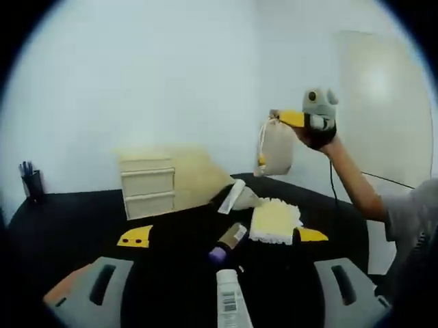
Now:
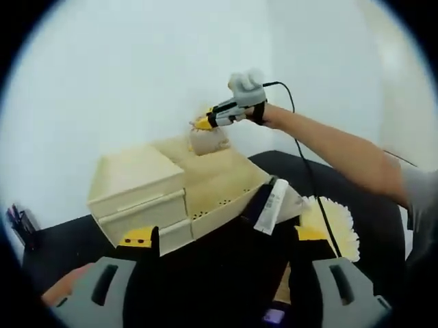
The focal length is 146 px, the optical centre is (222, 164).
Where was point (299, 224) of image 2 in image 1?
[252, 213]
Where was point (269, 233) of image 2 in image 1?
[227, 213]
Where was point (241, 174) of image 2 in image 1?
[216, 180]
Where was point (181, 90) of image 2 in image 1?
[180, 115]
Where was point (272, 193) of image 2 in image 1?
[233, 188]
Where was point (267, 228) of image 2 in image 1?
[225, 210]
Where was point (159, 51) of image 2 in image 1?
[169, 84]
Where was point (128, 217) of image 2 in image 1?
[138, 177]
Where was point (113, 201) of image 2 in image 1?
[134, 164]
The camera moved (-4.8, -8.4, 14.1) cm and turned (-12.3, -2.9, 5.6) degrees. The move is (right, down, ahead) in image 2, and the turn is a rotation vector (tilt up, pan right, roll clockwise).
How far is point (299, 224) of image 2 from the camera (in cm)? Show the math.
Match in image 1: (252, 213)
Lens distortion: too large to triangulate
Depth ≈ 25.6 cm
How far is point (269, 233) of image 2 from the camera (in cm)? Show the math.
Match in image 1: (227, 213)
Lens distortion: too large to triangulate
Depth ≈ 24.0 cm
